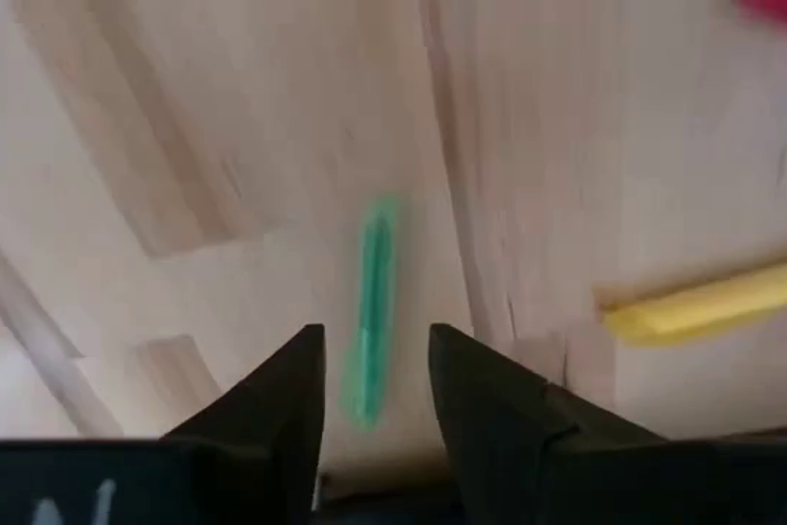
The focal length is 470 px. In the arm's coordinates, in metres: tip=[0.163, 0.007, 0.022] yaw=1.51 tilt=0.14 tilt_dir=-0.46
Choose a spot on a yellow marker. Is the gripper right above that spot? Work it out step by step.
Yellow marker: at (672, 320)
Spot straight below the gripper: (377, 268)
Offset right in the image ≈ 0.096 m
Offset up in the image ≈ -0.018 m
Image right, in the arm's axes = (cos(yaw), sin(yaw)) = (cos(1.51), sin(1.51)) = (0.061, 0.998)
Image up, in the arm's axes = (-sin(yaw), cos(yaw)) = (-0.998, 0.061)
Move = offset right · image right + offset up · image up = 0.096 · (0.061, 0.998) + (-0.018) · (-0.998, 0.061) = (0.024, 0.095) m
Target = tip + move = (0.163, 0.007) + (0.024, 0.095) = (0.187, 0.102) m
Length of the move = √(0.024² + 0.095²) = 0.098 m
Lined up (within 0.02 m)? 0.098 ≥ 0.02, so no
